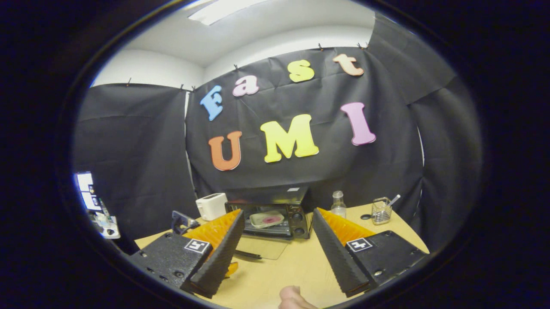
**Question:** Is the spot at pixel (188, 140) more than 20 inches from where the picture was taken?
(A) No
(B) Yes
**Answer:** (B) Yes

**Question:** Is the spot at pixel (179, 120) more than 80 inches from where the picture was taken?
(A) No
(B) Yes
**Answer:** (A) No

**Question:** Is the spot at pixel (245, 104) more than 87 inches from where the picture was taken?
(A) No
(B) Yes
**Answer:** (A) No

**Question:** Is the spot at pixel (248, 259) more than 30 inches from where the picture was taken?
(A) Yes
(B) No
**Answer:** (B) No

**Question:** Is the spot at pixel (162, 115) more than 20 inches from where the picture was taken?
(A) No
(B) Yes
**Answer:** (B) Yes

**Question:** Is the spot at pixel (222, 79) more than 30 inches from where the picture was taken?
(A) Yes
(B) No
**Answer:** (A) Yes

